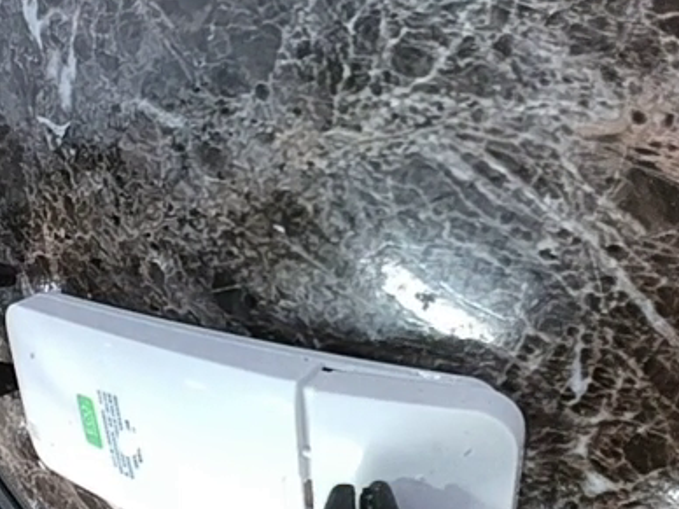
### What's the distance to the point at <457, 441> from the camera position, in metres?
Around 0.096 metres.

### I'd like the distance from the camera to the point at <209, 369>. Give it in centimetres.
The depth is 11.7 centimetres.

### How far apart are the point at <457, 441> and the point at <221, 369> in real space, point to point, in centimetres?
The distance is about 4.8 centimetres.

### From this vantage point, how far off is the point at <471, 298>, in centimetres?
Somewhere near 10.3 centimetres.

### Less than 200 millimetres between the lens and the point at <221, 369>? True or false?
True.

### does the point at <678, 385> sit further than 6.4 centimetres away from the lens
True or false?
True.

